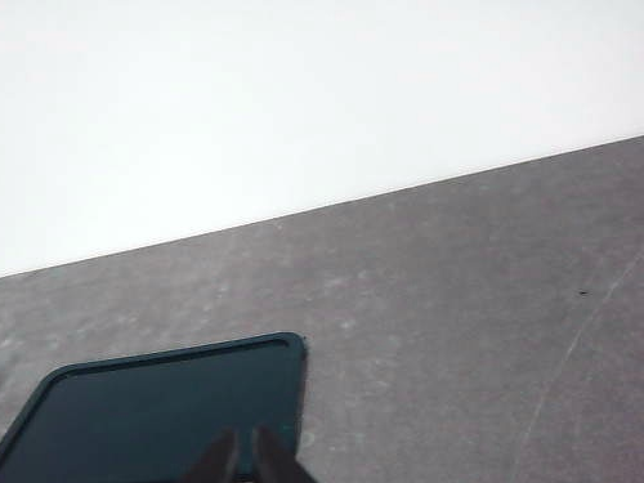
Q: How far is it from the fingertips to the dark tray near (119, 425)?
A: 38.8 centimeters
